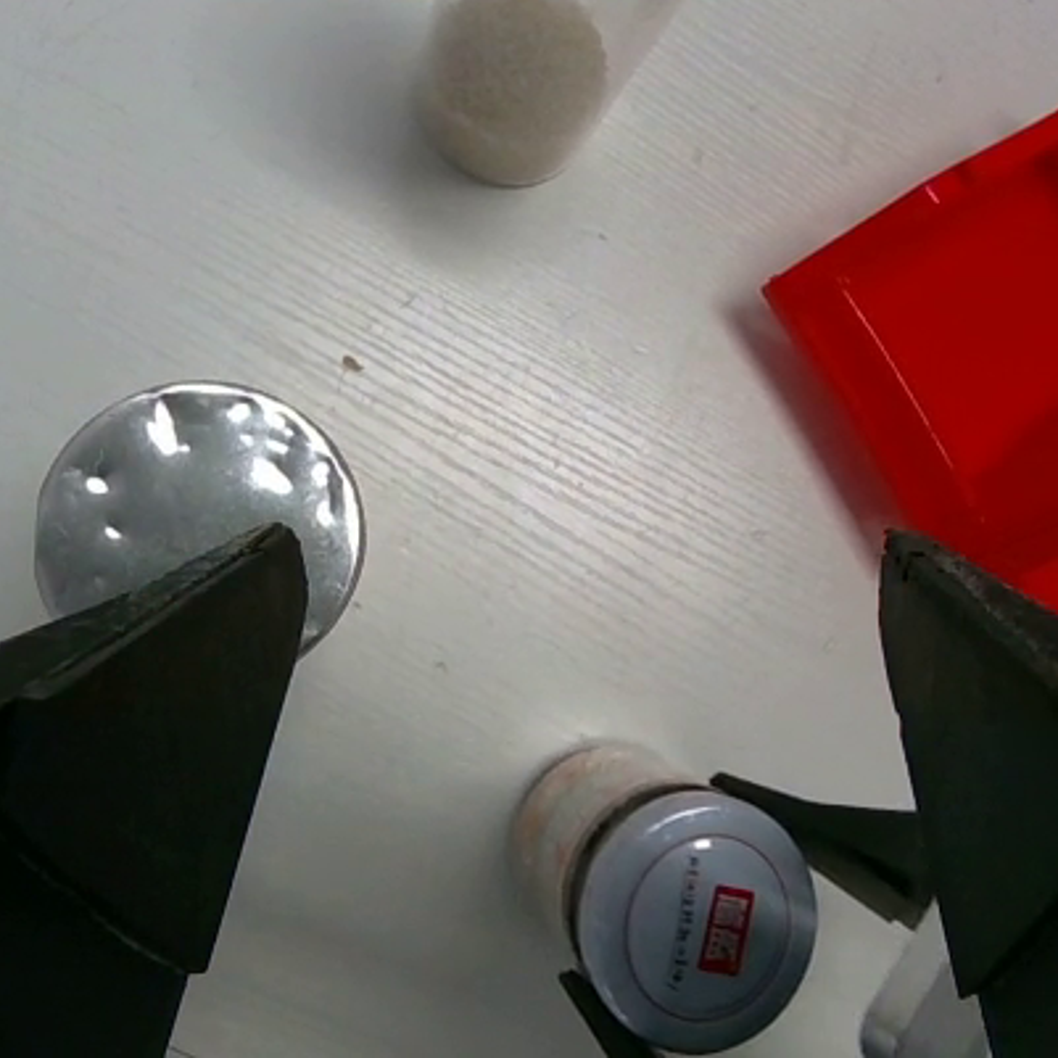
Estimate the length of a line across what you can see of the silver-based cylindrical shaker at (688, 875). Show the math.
True span ≈ 5.8 cm
Endpoints: (576, 955), (768, 819)
Apparent span = √((768 − 576)² + (955 − 819)²) = 235 px
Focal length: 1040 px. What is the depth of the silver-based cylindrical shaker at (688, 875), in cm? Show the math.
Distance = focal length × true span ÷ apparent span = 1040 × 5.8 ÷ 235 = 25.7 cm
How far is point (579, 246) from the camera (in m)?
0.38
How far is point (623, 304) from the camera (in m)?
0.38
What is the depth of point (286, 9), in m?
0.35
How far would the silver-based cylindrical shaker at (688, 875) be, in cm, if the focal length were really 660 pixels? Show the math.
Distance = focal length × true span ÷ apparent span = 660 × 5.8 ÷ 235 = 16.3 cm
